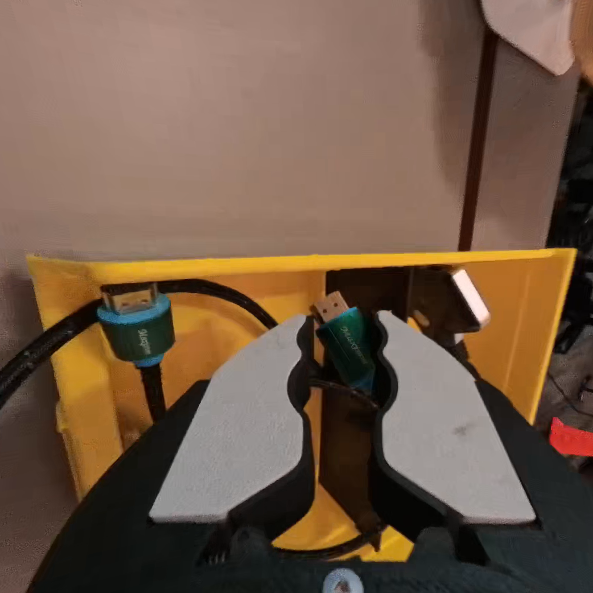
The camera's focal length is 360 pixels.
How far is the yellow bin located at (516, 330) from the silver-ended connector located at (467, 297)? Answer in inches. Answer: 4.2
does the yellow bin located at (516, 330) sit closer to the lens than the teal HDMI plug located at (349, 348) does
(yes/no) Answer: no
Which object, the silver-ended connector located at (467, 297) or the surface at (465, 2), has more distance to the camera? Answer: surface at (465, 2)
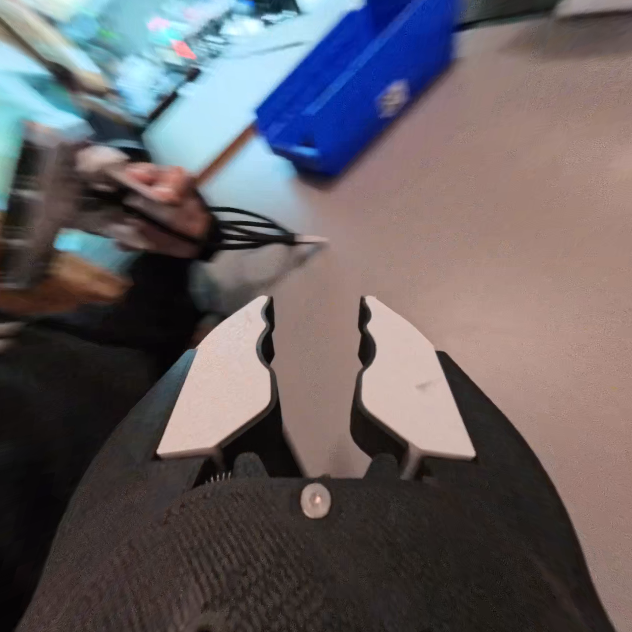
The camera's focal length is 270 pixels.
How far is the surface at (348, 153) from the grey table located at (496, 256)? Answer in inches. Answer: 11.2
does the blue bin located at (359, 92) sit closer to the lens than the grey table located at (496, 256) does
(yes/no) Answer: no
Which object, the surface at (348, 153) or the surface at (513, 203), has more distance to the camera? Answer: surface at (348, 153)
